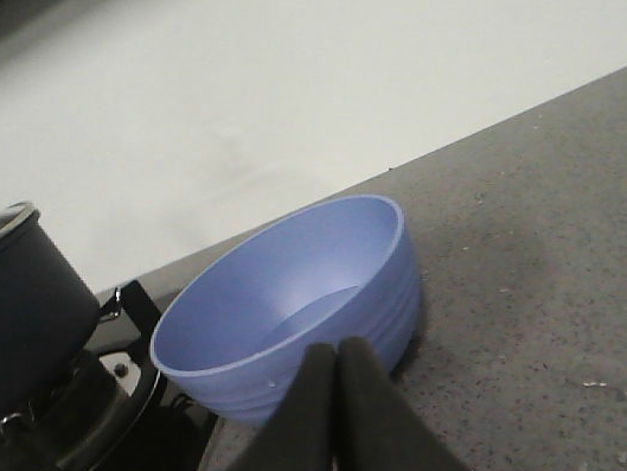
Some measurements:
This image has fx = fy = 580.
Give the pixel coordinates of a periwinkle ribbed bowl. Answer: (293, 309)
What's the z-distance of the spot at (418, 174) from the camera? Report lengths in centimetres. Round it. Spell it out. Answer: Fifty-two centimetres.
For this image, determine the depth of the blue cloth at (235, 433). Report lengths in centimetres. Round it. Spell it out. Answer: No blue cloth in view.
